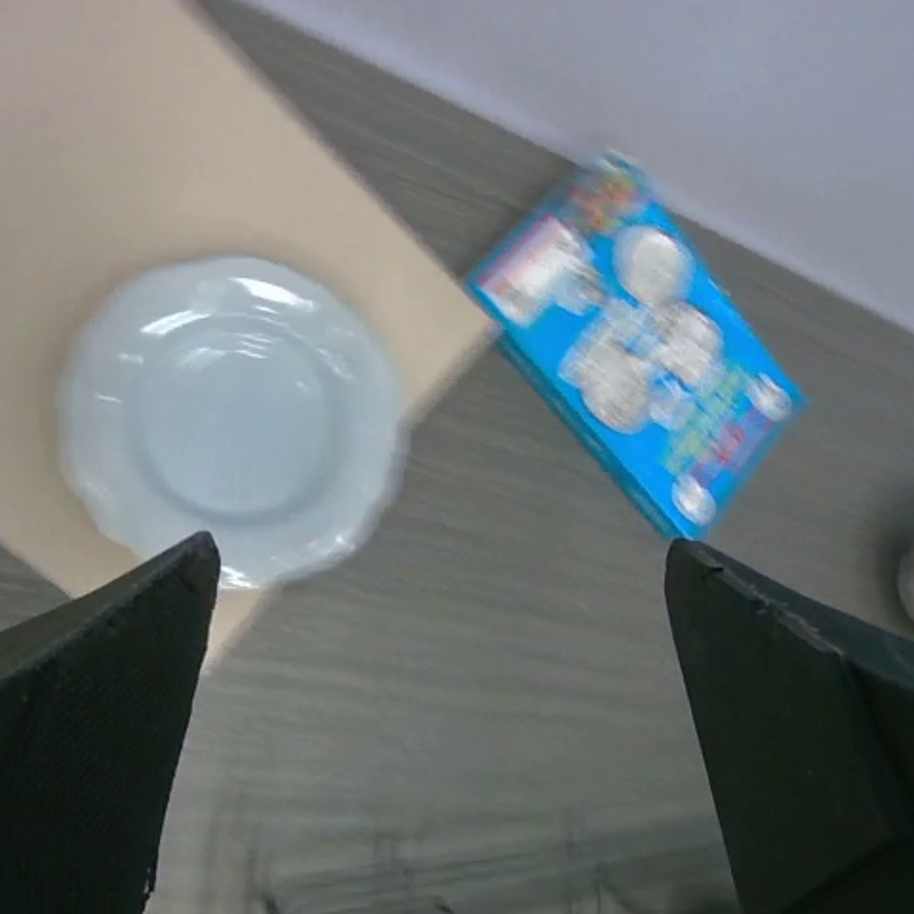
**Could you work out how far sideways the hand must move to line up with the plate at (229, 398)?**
10.3 centimeters to the left.

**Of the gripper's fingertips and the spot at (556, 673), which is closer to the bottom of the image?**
The spot at (556, 673).

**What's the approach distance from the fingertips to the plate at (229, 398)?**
15.9 centimeters.

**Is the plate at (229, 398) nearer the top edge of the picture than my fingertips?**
Yes.

